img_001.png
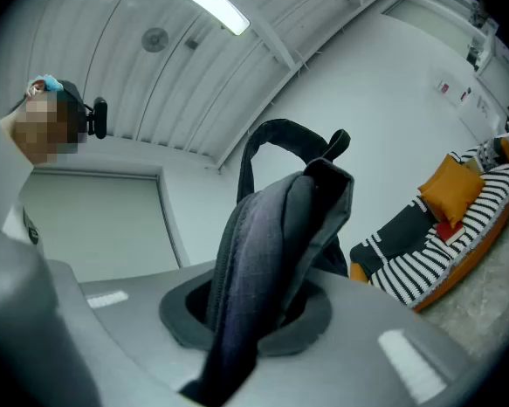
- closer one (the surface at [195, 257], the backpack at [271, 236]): The backpack at [271, 236]
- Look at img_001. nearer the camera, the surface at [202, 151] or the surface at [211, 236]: The surface at [211, 236]
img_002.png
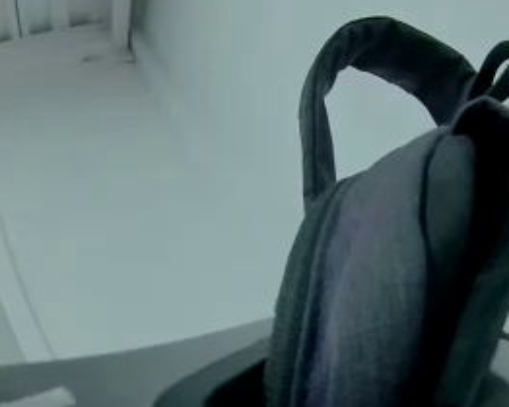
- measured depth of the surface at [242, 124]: 1.19 metres
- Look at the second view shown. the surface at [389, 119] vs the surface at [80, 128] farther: The surface at [80, 128]
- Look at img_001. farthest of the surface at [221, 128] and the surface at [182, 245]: The surface at [221, 128]
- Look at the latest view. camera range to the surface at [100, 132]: 1.62 metres
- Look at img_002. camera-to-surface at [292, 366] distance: 0.07 metres
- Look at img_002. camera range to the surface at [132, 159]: 1.60 metres
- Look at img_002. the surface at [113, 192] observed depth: 1.51 metres
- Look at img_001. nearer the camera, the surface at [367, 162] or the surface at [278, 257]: The surface at [278, 257]
